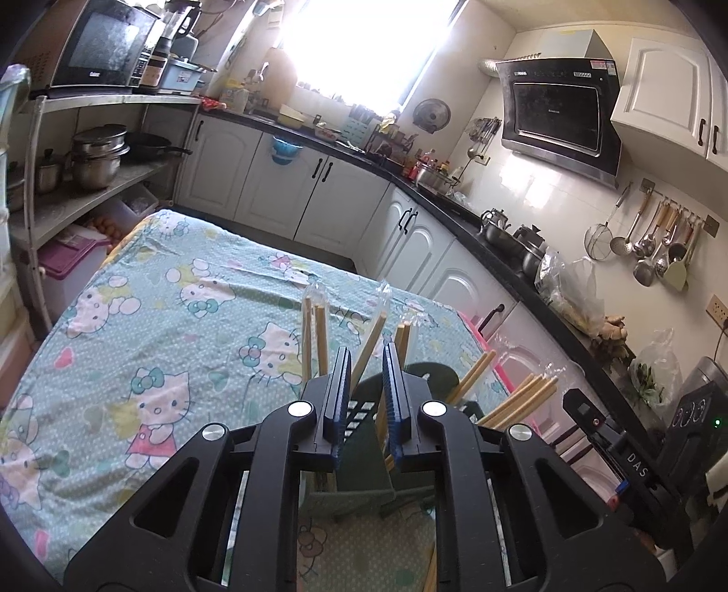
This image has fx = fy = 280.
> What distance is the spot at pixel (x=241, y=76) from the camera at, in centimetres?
143.0 centimetres, roughly.
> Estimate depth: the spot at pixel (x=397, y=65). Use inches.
66.8 inches or so.
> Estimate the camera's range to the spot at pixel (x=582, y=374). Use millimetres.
Looks like 444 millimetres.
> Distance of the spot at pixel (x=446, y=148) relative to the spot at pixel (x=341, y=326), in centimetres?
~212.8 centimetres
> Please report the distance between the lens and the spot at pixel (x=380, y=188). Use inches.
The depth is 65.1 inches.
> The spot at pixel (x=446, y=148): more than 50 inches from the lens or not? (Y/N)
Y
